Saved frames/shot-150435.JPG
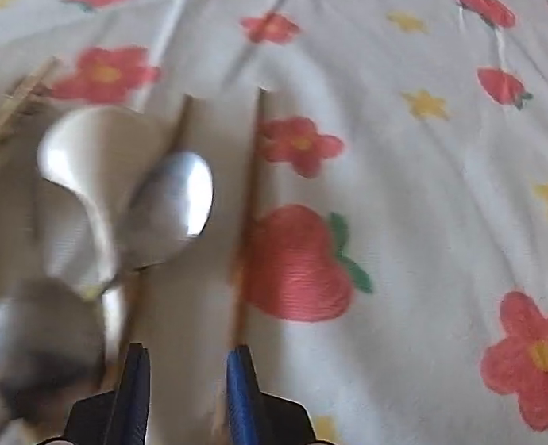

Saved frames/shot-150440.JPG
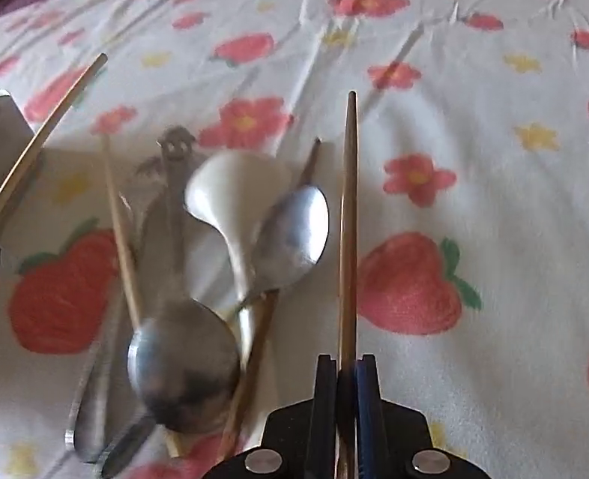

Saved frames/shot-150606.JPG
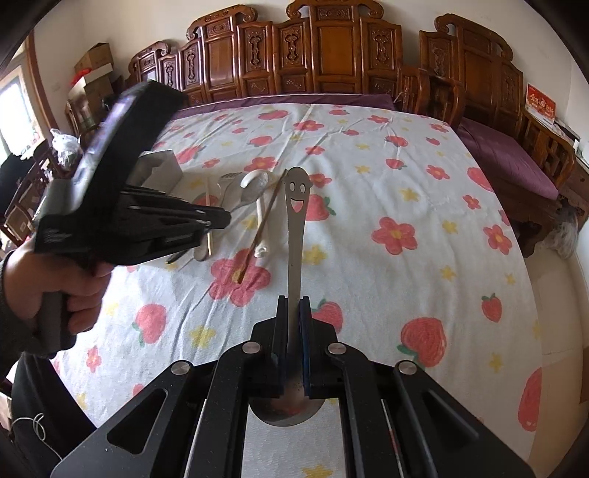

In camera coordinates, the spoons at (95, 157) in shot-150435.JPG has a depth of 179 mm.
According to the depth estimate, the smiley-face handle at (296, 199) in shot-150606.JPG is 140 mm from the camera.
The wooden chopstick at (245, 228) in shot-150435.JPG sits 192 mm from the camera.
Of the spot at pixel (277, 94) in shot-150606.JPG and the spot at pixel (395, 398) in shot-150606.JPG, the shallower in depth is the spot at pixel (395, 398) in shot-150606.JPG.
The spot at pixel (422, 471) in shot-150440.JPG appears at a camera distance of 73 mm.
